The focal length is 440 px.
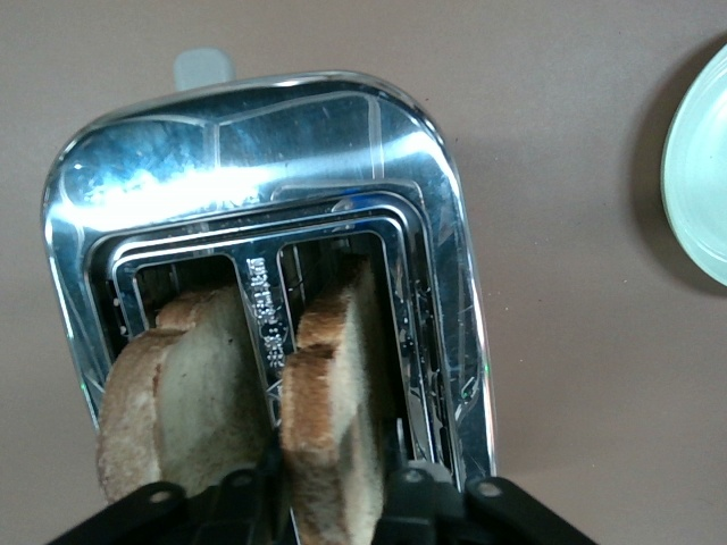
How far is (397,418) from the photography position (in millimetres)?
169

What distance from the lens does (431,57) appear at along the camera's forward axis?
30.4cm

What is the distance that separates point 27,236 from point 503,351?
0.377m

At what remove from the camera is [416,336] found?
6.12 inches

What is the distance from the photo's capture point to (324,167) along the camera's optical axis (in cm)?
14.0

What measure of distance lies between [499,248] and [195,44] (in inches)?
10.27

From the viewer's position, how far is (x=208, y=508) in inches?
4.16

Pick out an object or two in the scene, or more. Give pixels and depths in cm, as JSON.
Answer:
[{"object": "toast slice", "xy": [336, 420], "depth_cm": 13.0}]

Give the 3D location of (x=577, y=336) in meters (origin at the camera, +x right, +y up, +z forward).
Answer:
(0.166, -0.047, 0.346)

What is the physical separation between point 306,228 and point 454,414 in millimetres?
86

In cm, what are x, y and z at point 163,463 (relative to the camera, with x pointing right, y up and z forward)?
(-5.9, -5.4, 12.6)

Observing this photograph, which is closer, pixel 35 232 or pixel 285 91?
pixel 285 91

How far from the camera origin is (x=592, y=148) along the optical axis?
316mm

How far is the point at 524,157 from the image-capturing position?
12.52 inches

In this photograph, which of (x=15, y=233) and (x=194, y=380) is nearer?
(x=194, y=380)

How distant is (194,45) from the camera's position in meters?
0.303

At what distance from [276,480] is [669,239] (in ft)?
1.106
